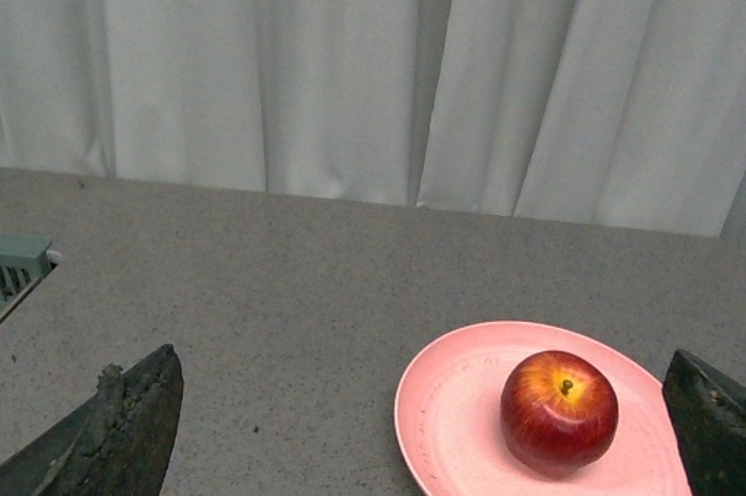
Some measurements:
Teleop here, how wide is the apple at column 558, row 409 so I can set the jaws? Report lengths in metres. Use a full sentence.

The apple at column 558, row 409 is approximately 0.079 m in width.

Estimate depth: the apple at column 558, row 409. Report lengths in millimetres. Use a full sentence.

The apple at column 558, row 409 sits 384 mm from the camera.

